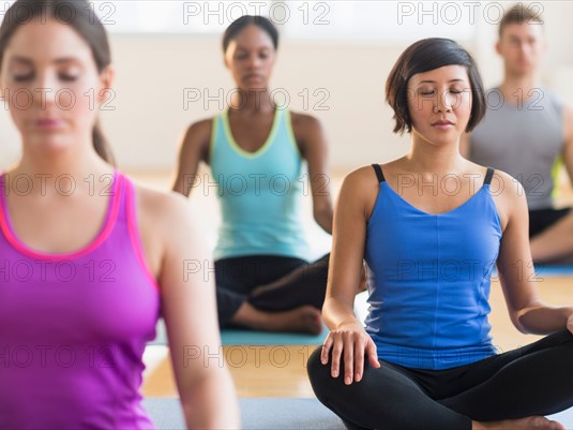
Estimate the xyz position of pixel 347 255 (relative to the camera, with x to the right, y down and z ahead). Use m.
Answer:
(0.12, 0.08, 4.23)

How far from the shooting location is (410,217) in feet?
13.9

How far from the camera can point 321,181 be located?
624cm

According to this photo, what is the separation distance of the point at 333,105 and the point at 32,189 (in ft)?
37.7

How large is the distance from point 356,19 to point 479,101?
33.0 feet

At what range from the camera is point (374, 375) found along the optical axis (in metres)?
3.95

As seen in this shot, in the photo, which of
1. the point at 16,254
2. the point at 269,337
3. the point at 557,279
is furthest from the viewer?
the point at 557,279

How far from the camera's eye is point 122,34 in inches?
555

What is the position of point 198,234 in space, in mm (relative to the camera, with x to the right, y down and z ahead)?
(-110, 24, 2649)

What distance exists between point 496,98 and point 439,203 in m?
3.79

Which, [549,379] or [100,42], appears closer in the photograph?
[100,42]

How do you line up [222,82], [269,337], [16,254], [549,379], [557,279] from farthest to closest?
[222,82]
[557,279]
[269,337]
[549,379]
[16,254]

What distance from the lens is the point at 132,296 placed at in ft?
8.41

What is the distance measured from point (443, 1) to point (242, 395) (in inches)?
363

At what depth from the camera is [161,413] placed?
488 centimetres

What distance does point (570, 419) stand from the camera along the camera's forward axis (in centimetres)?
481

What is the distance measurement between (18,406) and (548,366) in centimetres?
167

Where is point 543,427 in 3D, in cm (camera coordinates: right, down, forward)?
(51, 42, 414)

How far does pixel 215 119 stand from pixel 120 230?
3.98 meters

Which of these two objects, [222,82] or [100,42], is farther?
[222,82]

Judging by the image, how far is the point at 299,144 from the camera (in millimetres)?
6547

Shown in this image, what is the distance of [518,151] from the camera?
26.1ft

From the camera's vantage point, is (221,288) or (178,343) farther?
(221,288)
